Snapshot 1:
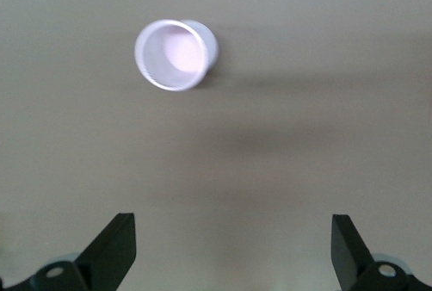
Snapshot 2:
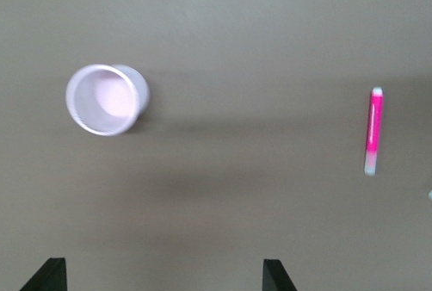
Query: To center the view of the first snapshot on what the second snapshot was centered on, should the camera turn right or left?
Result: right
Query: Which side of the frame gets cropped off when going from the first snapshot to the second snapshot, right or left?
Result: left
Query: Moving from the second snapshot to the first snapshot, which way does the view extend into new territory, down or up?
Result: down
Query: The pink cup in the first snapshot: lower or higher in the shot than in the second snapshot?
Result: higher
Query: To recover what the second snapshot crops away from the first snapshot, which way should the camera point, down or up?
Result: down
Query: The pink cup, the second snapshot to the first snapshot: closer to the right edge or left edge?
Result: right edge
